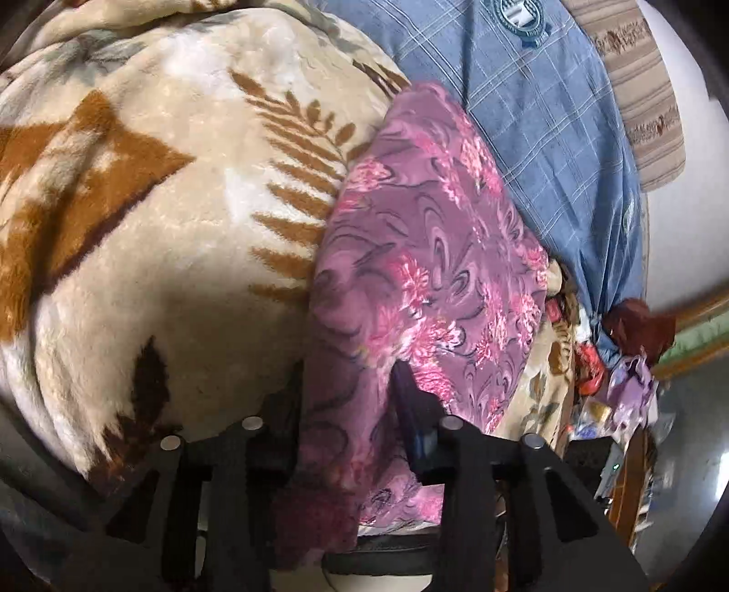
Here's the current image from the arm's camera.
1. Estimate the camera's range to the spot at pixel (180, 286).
9.7 cm.
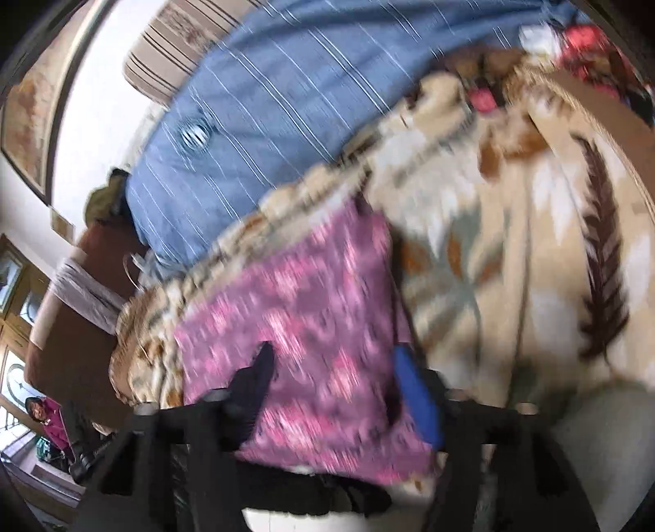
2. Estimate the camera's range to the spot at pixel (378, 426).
16.5 cm.
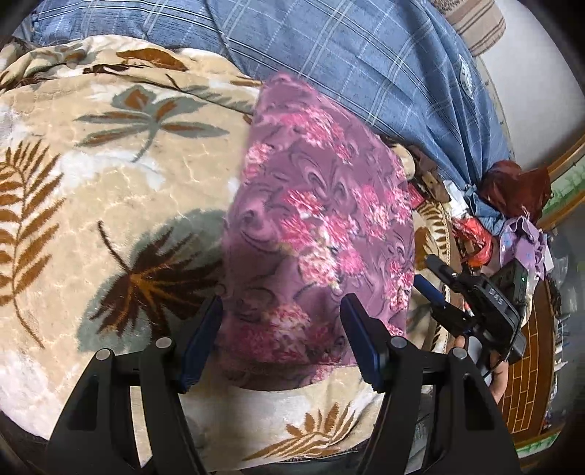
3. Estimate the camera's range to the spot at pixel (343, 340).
14.6 cm.
